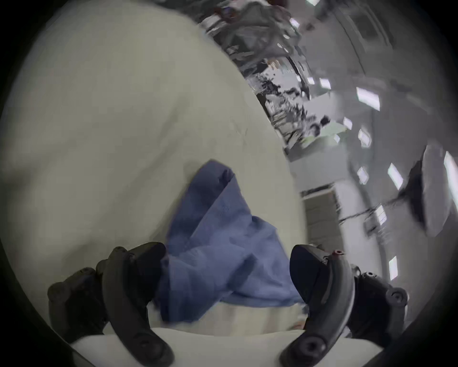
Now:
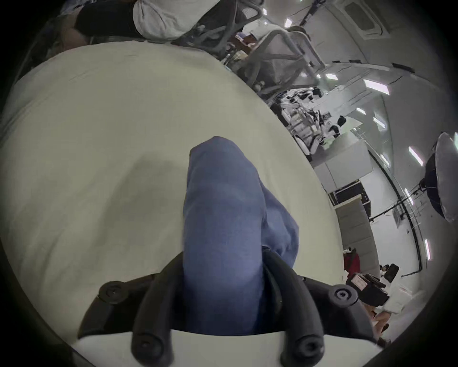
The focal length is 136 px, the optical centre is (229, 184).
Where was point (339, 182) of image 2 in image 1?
[312, 183]
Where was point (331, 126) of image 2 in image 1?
[312, 124]
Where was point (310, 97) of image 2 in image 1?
[297, 93]
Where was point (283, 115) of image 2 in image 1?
[266, 106]
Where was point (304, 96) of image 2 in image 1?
[291, 92]
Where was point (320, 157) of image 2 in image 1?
[297, 155]
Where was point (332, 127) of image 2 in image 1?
[313, 125]
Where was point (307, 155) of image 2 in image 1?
[284, 148]
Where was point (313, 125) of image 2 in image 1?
[296, 122]
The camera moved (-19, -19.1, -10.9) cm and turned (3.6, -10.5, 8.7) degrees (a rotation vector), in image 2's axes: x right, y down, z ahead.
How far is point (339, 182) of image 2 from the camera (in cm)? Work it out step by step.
In image 1: (312, 183)
Lens distortion: too large to triangulate
Estimated depth ≈ 284.6 cm
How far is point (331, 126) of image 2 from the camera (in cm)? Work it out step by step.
In image 1: (312, 124)
Lens distortion: too large to triangulate
Estimated depth ≈ 220.9 cm
